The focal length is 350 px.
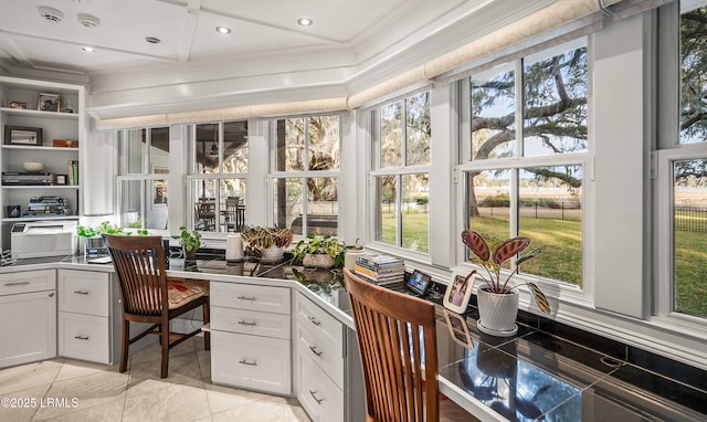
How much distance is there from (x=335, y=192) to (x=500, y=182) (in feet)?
4.70

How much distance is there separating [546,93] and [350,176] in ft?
4.88

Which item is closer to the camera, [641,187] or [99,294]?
[641,187]

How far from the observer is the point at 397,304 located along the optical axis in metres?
1.00

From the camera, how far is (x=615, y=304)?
4.01 feet

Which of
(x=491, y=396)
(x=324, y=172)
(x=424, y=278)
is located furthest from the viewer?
(x=324, y=172)

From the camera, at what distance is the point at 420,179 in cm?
231

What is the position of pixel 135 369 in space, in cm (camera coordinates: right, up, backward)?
(-163, -118, -262)

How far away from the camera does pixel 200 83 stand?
3105 millimetres

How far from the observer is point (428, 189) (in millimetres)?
2232

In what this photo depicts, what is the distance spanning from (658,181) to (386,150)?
1.69 metres

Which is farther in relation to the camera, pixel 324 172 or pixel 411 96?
pixel 324 172

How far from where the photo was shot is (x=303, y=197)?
9.78ft

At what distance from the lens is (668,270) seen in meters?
1.14

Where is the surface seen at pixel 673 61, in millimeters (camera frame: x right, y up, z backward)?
(1043, 488, -1143)

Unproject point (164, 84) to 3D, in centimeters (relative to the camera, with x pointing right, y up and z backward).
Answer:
(-172, 115, -318)

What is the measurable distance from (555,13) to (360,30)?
4.65ft

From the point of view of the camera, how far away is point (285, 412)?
2117 millimetres

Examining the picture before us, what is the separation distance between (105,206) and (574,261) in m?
3.96

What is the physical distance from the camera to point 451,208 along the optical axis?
196cm

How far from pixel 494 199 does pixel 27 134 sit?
12.8ft

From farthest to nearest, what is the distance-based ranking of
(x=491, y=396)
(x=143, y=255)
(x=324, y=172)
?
(x=324, y=172) > (x=143, y=255) > (x=491, y=396)

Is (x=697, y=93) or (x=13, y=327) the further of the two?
(x=13, y=327)
